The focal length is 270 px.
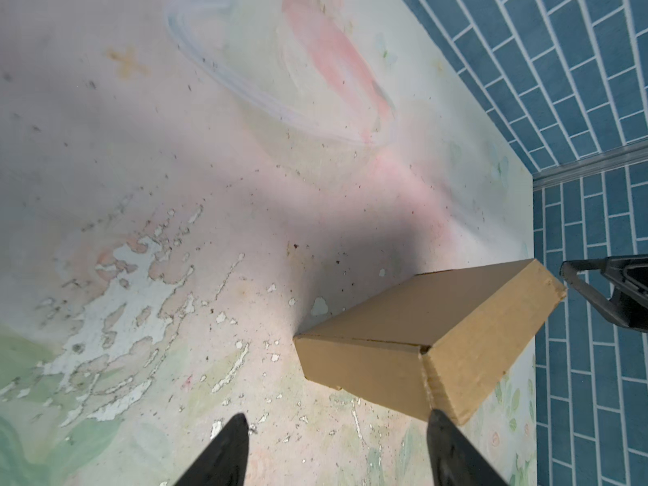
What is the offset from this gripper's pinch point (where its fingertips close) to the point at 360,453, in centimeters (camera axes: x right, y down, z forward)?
(3.6, 15.1, 18.3)

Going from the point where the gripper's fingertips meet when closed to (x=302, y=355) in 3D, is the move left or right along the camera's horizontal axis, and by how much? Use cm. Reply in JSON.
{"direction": "left", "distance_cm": 2.3}

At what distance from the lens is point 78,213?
180 mm

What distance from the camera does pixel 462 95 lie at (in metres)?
0.536

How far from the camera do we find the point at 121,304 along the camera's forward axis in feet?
0.603

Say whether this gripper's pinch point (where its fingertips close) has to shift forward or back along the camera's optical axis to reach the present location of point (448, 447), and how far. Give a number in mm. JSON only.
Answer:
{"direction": "back", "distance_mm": 21}

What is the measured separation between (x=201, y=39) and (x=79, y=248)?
183 millimetres

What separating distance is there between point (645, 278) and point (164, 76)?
0.416 metres

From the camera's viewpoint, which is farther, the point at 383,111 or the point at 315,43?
the point at 383,111

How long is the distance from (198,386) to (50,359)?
0.279 feet

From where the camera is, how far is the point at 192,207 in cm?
21.9

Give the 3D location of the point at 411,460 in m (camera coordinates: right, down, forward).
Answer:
(0.109, 0.252, 0.314)

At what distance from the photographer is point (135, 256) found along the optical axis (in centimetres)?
19.3

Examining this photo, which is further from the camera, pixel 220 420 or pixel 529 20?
pixel 529 20

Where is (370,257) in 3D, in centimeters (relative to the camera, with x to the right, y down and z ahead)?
(5.7, 1.8, 32.5)

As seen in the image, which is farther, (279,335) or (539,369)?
(539,369)

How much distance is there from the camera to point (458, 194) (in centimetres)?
47.8

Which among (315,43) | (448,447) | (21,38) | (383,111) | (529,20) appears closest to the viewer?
(448,447)

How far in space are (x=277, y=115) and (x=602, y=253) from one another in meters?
0.794

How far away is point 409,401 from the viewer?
15.0cm

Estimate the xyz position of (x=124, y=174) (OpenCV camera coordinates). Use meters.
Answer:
(-0.137, -0.043, 0.198)

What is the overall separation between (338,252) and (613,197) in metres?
0.773

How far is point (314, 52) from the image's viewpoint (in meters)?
0.321

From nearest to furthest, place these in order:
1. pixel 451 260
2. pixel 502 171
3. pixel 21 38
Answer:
1. pixel 21 38
2. pixel 451 260
3. pixel 502 171

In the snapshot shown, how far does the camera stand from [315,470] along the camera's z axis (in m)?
0.241

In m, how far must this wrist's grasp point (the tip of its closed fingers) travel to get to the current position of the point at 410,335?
0.088

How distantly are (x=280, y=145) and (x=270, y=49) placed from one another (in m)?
0.090
